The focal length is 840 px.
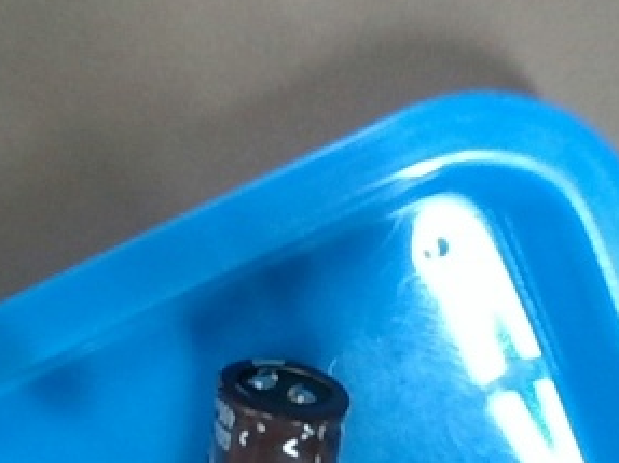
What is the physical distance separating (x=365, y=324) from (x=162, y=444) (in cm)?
5.7

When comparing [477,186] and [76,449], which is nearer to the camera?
[477,186]

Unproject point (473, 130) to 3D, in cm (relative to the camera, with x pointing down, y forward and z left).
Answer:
(-1.9, 15.4, -3.0)

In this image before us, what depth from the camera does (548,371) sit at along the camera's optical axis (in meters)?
0.199

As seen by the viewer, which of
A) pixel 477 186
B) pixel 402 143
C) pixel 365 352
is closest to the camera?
pixel 402 143

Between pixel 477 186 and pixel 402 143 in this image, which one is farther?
pixel 477 186

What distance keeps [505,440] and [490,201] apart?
64 mm

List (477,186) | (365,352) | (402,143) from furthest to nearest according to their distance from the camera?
(365,352), (477,186), (402,143)

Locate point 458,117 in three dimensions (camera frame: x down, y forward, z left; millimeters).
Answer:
(-21, 154, -27)

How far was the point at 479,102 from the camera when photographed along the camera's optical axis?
153 millimetres

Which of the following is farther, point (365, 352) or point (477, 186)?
point (365, 352)

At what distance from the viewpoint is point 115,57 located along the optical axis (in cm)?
18.0

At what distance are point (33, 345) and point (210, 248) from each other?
3.9cm

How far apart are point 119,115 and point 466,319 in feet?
0.300

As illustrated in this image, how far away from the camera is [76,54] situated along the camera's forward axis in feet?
0.590

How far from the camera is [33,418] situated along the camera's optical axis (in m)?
0.196

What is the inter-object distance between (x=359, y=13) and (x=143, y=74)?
0.048 meters

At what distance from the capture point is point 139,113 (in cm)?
18.3

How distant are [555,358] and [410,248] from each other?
0.045m

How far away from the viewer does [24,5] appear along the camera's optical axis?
17.7cm

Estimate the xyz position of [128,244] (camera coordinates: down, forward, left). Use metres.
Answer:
(0.003, 0.156, 0.034)

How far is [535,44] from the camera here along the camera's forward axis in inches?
7.26

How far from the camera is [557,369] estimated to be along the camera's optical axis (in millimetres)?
198
